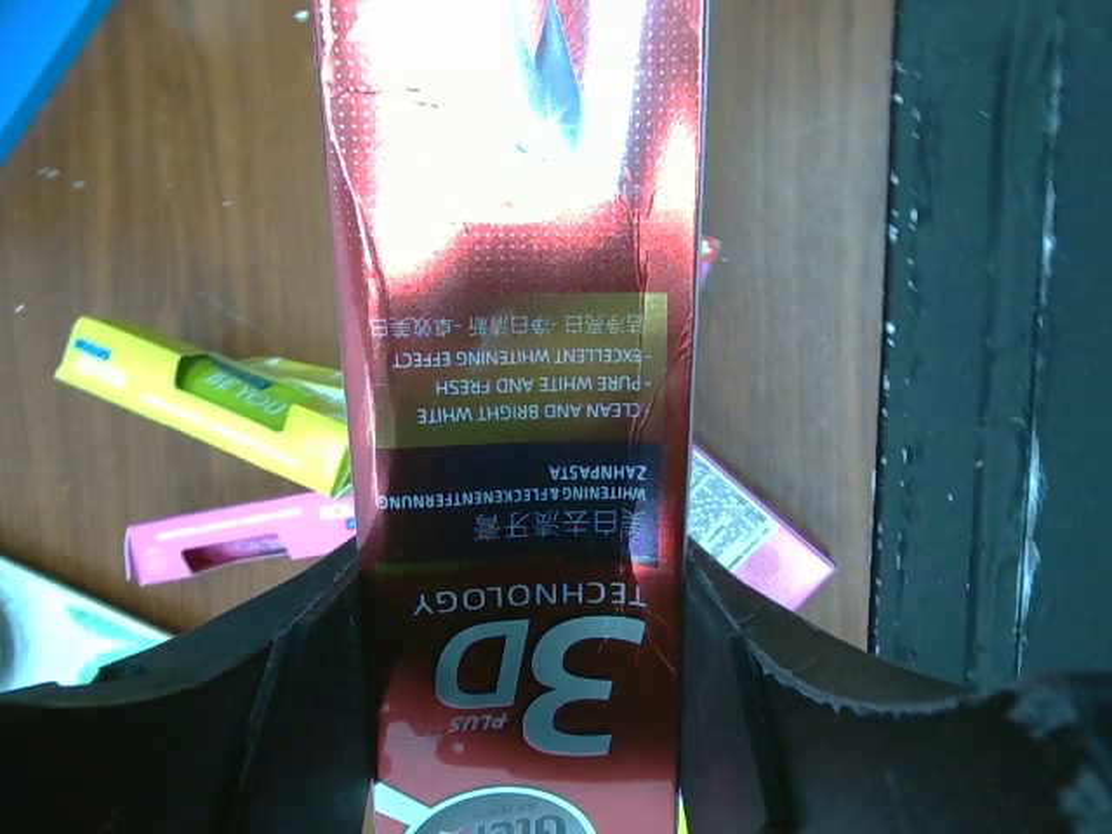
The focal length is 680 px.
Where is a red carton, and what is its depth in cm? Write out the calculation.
Pixel: (515, 139)
Edge pixels: (350, 416), (688, 416)
Size in the image = 688 - 350 = 338 px
Actual size: about 5.2 cm
Distance = focal length * actual size / size in the image = 680 * 5.2 / 338 = 10.5 cm
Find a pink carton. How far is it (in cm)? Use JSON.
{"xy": [306, 525], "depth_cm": 33.4}
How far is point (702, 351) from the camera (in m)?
0.324
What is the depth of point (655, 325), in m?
0.103
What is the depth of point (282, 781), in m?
0.074
